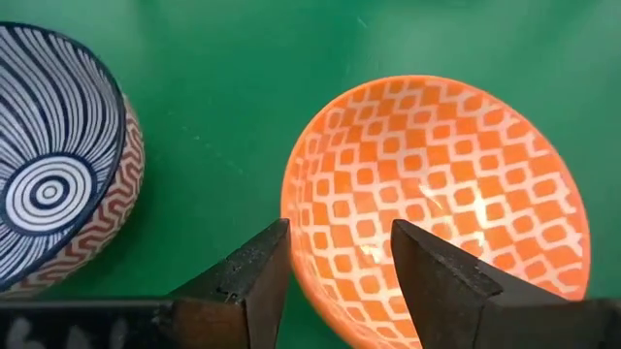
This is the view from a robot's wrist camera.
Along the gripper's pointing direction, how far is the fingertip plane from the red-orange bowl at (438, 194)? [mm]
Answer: 60
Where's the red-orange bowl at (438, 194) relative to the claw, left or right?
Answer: right
